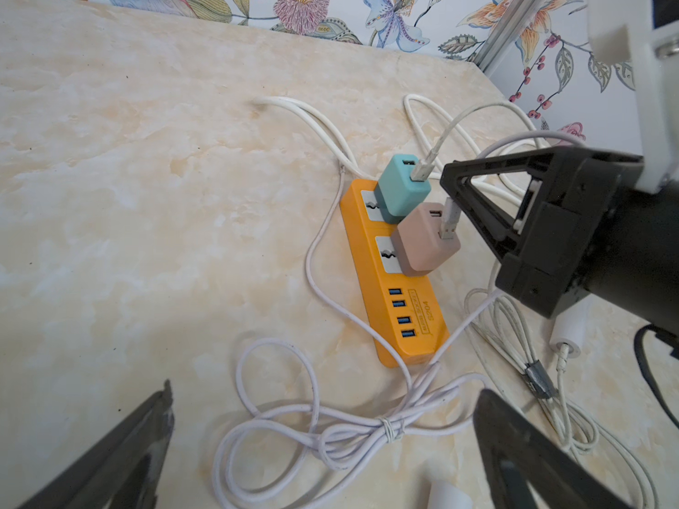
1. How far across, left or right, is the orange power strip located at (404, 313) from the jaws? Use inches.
right 2.3 inches
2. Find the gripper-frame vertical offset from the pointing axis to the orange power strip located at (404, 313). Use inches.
down 2.6 inches
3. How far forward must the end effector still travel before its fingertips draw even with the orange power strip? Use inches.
approx. 4.7 inches
